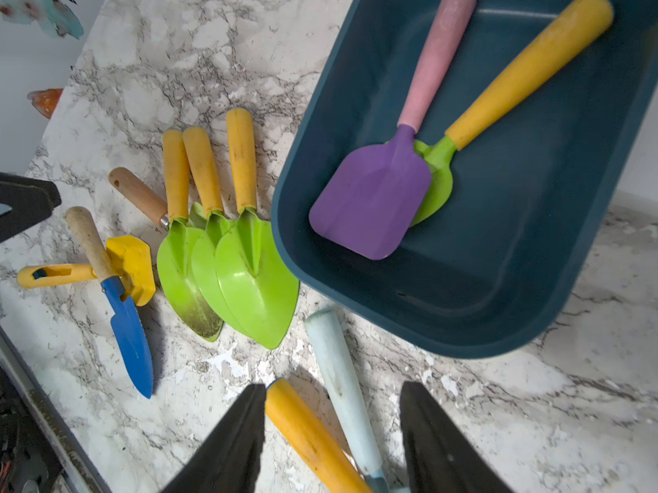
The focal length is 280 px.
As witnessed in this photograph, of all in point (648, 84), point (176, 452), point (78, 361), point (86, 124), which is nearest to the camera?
point (648, 84)

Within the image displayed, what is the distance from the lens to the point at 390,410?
0.658ft

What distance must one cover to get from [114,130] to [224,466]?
442 mm

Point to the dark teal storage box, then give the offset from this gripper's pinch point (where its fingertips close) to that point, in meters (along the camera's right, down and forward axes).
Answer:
(527, 239), offset (0.128, -0.054, 0.084)

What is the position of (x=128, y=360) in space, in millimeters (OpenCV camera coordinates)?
(-211, 112, 290)

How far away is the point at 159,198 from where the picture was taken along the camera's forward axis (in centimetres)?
28.5

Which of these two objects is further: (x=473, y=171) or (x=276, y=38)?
(x=276, y=38)

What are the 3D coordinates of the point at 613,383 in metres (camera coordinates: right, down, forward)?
(0.164, 0.073, 0.161)

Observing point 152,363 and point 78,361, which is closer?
point 152,363

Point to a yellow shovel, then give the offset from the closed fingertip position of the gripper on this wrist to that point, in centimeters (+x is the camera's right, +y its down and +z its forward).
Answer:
(313, 436), offset (-1.0, 7.0, 9.3)

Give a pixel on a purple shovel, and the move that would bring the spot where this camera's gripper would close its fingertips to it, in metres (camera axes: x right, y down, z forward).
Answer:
(371, 201), offset (0.032, -0.080, 0.107)

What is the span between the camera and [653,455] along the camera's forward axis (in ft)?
0.499

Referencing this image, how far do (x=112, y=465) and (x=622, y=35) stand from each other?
51.7cm

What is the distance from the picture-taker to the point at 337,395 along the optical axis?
7.57 inches

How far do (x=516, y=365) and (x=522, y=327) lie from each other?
6.9 cm

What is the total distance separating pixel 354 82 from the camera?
205 millimetres

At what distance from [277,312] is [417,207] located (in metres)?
0.134

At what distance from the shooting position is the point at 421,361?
19.7 cm

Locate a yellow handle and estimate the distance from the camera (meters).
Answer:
(527, 68), 0.169 meters

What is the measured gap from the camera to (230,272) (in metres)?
0.230

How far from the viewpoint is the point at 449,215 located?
20.1cm
